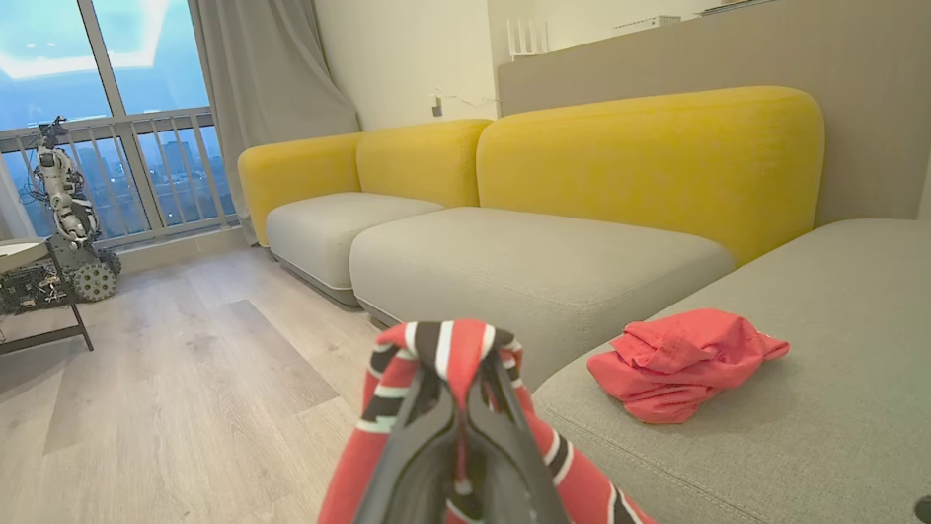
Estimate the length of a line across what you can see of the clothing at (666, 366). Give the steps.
Actual span ~ 15.4 cm
Edges: (618, 398), (742, 317)
Apparent span = sqrt((742 - 618)**2 + (398 - 317)**2) = 148 px
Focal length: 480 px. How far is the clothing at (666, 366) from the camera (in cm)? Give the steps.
Depth = focal length * actual span / apparent span = 480 * 15.4 / 148 = 49.9 cm
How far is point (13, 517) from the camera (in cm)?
100.1
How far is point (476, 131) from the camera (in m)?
2.019
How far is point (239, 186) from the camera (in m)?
3.370
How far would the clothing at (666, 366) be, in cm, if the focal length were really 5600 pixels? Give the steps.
Depth = focal length * actual span / apparent span = 5600 * 15.4 / 148 = 582.7 cm
